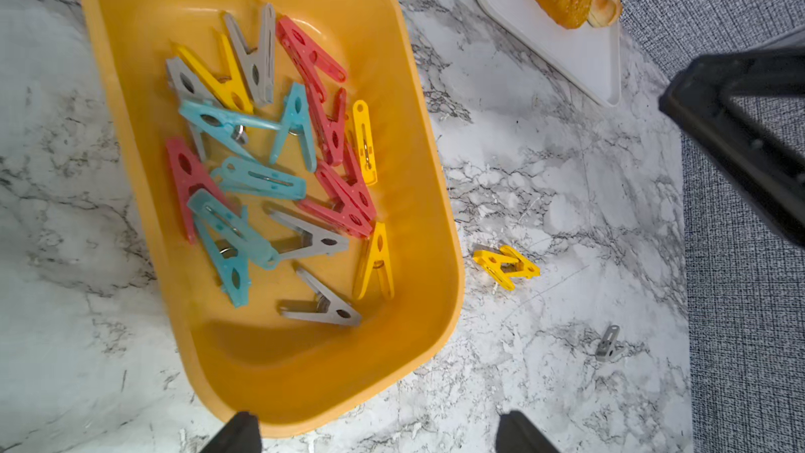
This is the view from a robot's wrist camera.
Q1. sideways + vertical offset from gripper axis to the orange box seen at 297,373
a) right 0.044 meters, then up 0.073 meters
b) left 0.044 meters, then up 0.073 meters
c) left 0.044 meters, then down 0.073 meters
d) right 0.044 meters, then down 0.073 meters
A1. c

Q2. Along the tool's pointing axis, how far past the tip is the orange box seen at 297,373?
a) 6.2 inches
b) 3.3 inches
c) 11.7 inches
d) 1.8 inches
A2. b

